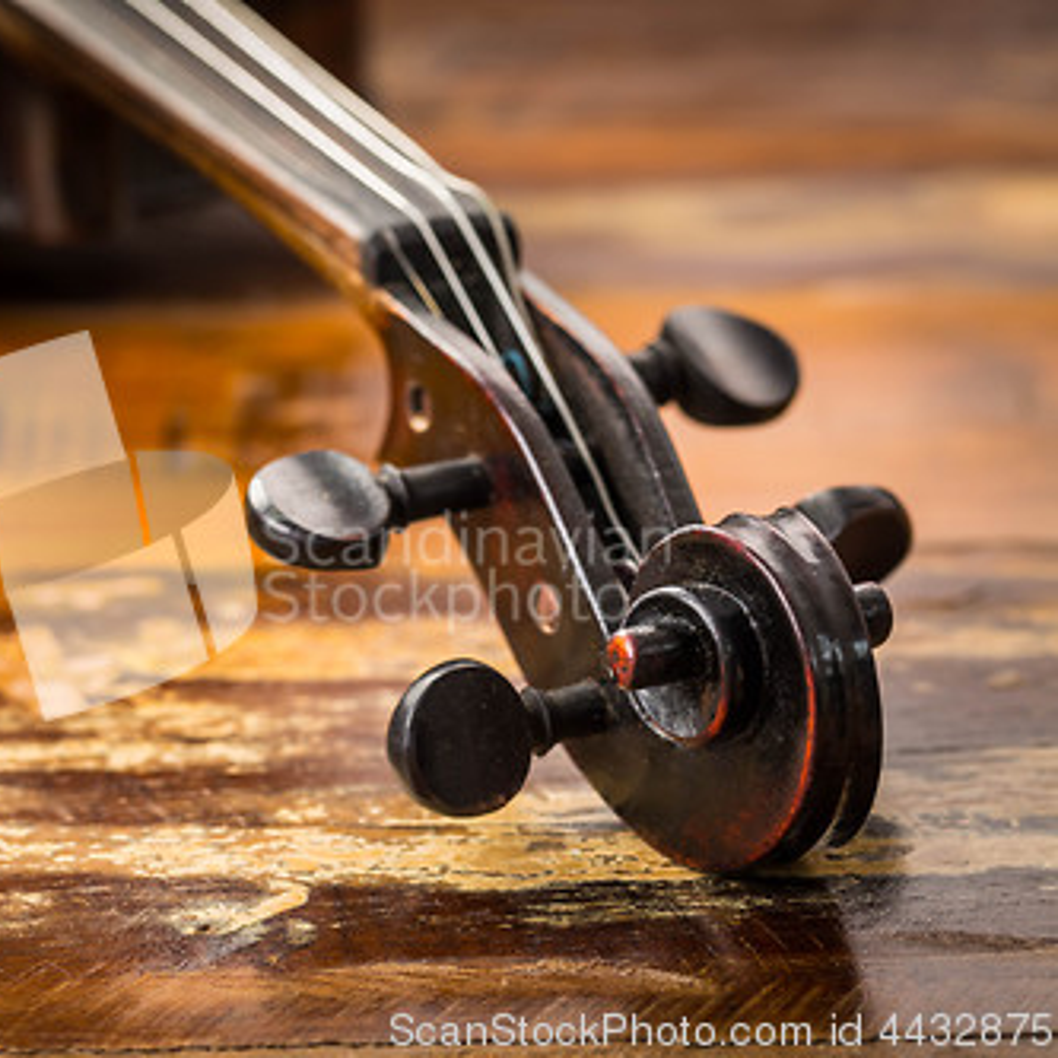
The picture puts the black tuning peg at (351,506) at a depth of 47.2 centimetres.
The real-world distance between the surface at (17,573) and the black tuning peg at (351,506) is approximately 15.2 centimetres.
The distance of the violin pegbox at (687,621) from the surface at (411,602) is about 15.4 centimetres.
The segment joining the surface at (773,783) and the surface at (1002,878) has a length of 5.6 centimetres.
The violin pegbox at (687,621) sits 44.5 centimetres from the camera.
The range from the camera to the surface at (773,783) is 44.3 centimetres.
